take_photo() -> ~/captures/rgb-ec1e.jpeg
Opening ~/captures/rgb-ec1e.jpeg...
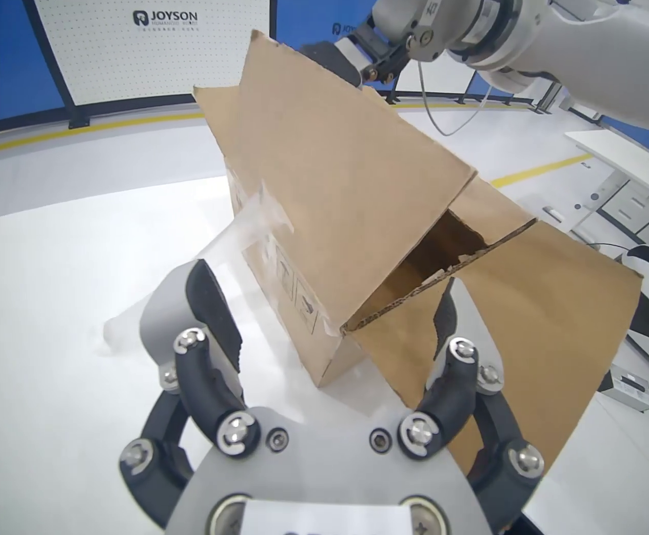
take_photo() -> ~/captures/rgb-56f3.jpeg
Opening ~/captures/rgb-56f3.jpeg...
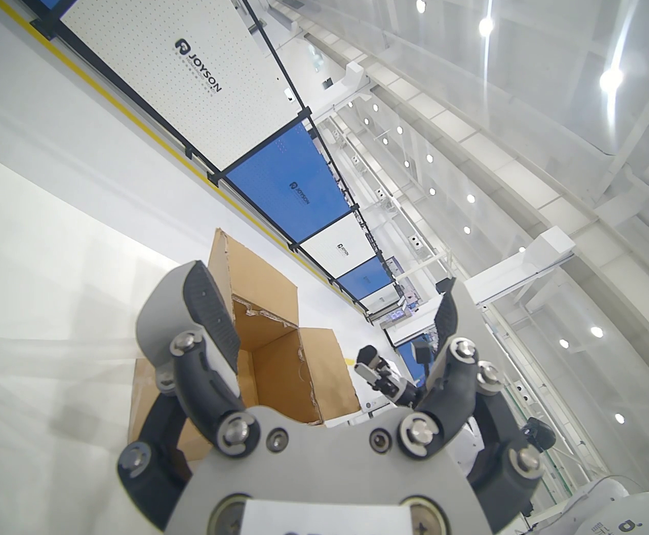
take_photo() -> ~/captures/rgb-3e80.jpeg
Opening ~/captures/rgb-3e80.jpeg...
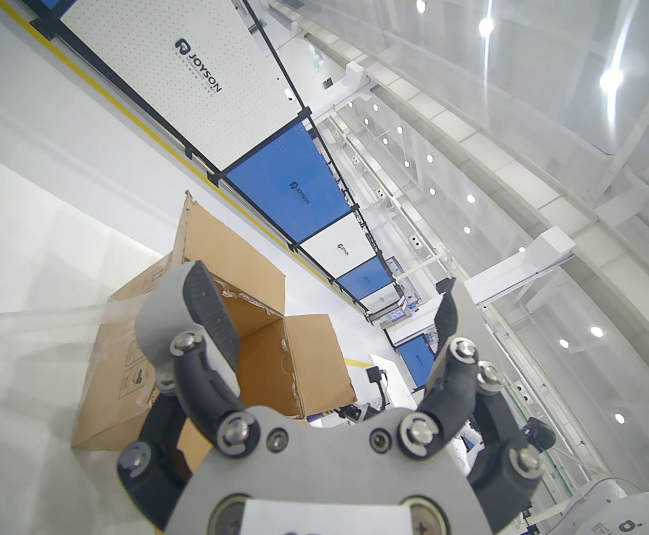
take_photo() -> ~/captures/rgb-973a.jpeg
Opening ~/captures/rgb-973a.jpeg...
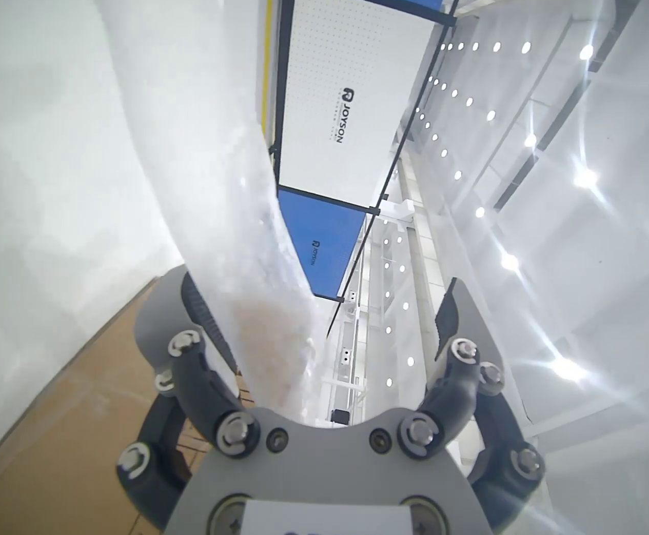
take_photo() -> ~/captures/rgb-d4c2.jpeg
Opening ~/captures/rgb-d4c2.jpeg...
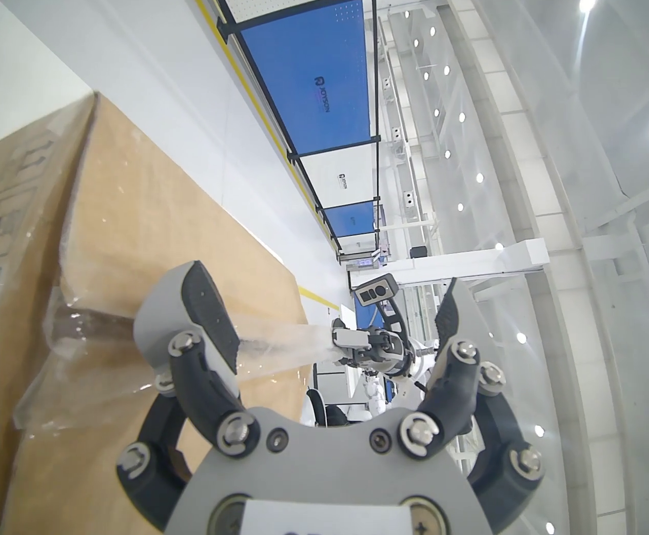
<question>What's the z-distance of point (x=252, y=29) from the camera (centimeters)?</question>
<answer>176.7 cm.</answer>
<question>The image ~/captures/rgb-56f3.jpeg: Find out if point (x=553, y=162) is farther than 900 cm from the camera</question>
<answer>No.</answer>
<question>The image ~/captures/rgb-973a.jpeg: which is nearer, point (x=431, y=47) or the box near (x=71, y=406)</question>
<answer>The box near (x=71, y=406).</answer>
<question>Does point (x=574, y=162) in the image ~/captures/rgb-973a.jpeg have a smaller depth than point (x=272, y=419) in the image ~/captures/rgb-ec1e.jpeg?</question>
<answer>No.</answer>
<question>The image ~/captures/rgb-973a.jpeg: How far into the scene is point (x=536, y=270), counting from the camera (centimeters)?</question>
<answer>449.2 cm.</answer>
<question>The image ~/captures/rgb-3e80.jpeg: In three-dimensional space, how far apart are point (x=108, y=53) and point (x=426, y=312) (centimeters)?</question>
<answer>680.6 cm.</answer>
